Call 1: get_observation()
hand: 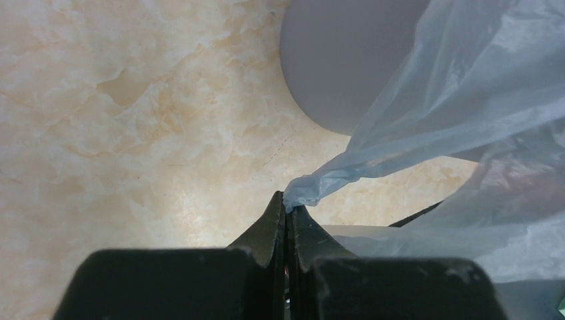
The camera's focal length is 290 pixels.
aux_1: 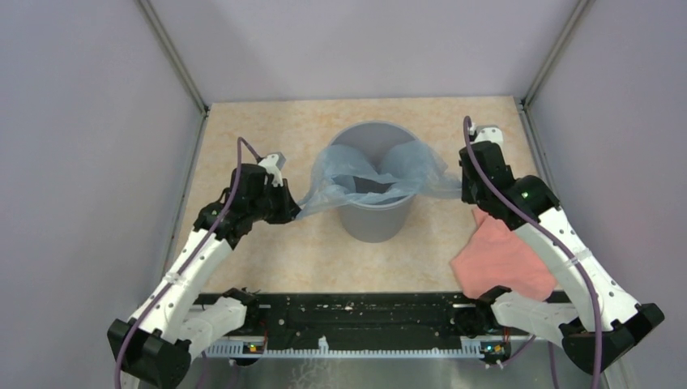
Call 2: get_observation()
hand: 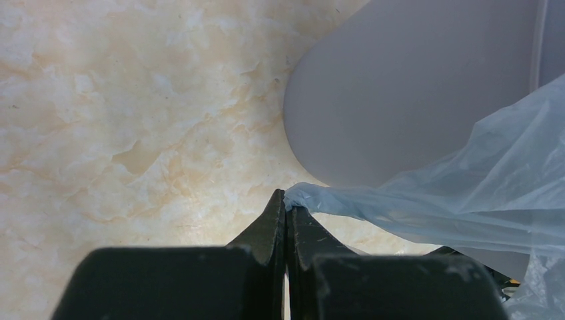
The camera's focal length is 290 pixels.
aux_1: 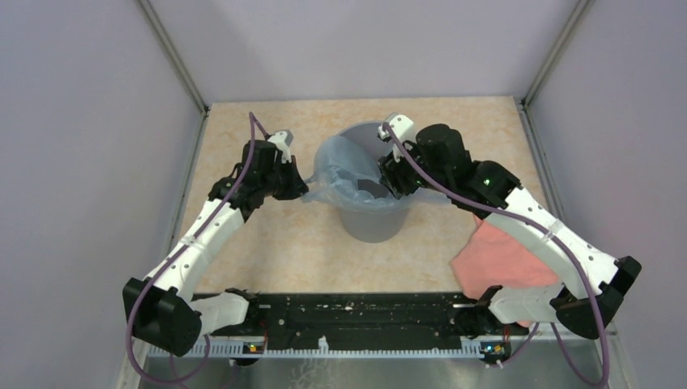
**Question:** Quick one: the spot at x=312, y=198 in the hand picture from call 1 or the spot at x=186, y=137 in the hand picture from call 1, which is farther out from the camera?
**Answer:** the spot at x=186, y=137 in the hand picture from call 1

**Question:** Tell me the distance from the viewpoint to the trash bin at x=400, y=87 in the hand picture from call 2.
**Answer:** 0.175 m

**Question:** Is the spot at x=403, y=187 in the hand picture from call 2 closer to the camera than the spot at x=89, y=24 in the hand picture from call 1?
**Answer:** yes

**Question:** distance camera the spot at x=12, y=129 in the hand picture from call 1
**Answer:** 0.230 m

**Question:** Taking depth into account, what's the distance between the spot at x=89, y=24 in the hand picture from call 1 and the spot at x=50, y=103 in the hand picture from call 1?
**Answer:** 0.074 m

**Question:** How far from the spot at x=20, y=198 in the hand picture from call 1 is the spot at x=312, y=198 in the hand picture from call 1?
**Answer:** 0.256 m

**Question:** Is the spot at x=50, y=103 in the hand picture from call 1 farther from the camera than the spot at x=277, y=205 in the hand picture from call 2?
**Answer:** yes

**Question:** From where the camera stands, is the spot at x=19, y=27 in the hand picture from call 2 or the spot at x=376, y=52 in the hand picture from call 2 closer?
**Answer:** the spot at x=376, y=52 in the hand picture from call 2

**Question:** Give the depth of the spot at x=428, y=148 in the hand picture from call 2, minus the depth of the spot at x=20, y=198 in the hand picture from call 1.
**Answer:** -0.067 m

